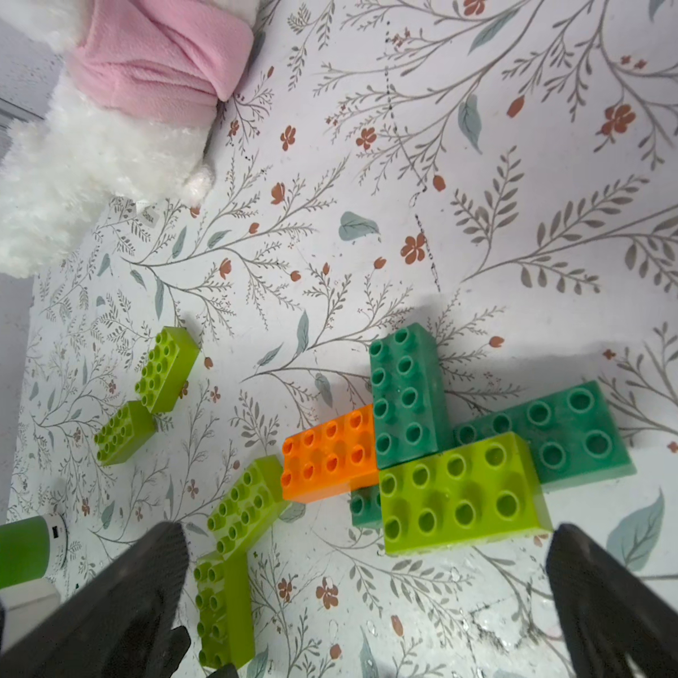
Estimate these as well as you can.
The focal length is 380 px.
the lime green brick at (x=464, y=495) real-world length: 6.5 centimeters.
farther object (the lime green brick at (x=464, y=495) | the orange brick at (x=328, y=453)): The orange brick.
distance from the orange brick at (x=328, y=453) to the lime green brick at (x=464, y=495): 7.8 centimeters.
